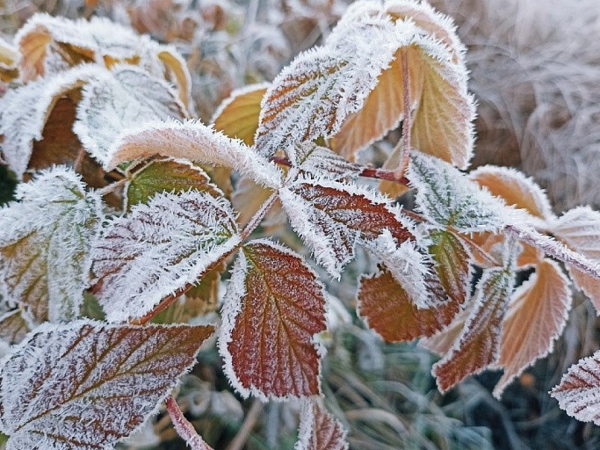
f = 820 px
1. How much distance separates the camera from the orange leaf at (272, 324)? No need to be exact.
roughly 315 millimetres
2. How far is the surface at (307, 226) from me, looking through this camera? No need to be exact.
roughly 293 millimetres
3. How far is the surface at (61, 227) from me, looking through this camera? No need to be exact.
roughly 332 millimetres
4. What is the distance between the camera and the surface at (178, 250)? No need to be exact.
roughly 304 millimetres
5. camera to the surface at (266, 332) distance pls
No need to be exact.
roughly 315 millimetres
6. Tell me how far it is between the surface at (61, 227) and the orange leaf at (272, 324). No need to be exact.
roughly 95 millimetres
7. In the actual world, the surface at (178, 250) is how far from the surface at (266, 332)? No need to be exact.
roughly 47 millimetres
